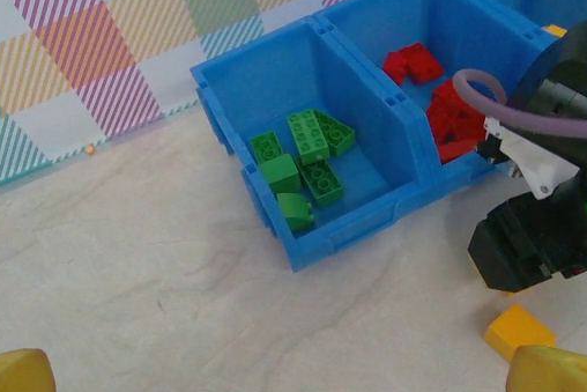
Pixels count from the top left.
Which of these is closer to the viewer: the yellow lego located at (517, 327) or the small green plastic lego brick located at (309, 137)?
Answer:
the yellow lego
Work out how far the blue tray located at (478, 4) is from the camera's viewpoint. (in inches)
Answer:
18.5 inches
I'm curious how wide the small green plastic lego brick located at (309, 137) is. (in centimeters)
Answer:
3.1 centimeters
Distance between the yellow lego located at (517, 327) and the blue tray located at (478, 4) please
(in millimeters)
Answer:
327 millimeters
